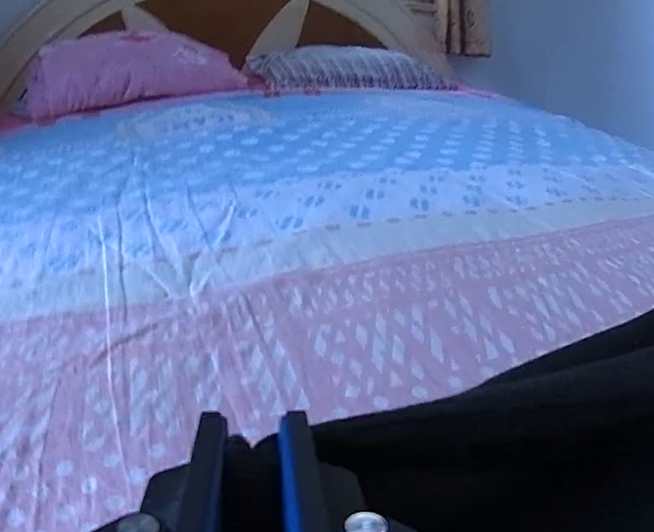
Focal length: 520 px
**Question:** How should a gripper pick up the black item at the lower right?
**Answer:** Pinch a loose fold of it and lift slowly, taking care not to catch the sheet underneath.

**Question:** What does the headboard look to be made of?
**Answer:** Wood, or something finished like it

**Question:** depth check: the bed at [183, 244] vs the pink pillow at [133, 71], which is farther
**Answer:** pink pillow

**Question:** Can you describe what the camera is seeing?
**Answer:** The view shows a bed covered with a patterned sheet in blue, white and pink, with two pillows resting against a curved headboard. A black piece of fabric lies at the lower right, and the gripper's jaws show at the bottom. A bit of curtain hangs by the wall in the upper right.

**Question:** the surface at [43, 447] further from lens than the striped pillow at [344, 68]
**Answer:** no

